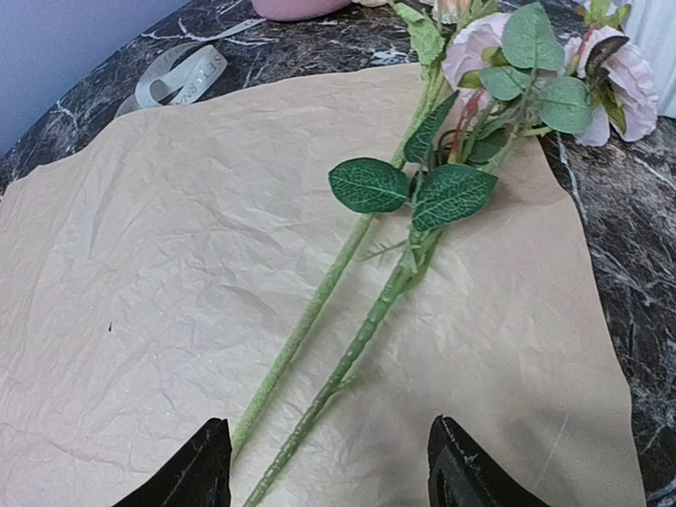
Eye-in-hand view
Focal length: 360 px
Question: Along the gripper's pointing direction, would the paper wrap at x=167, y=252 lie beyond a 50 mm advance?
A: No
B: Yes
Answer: B

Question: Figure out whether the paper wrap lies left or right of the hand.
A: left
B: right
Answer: A

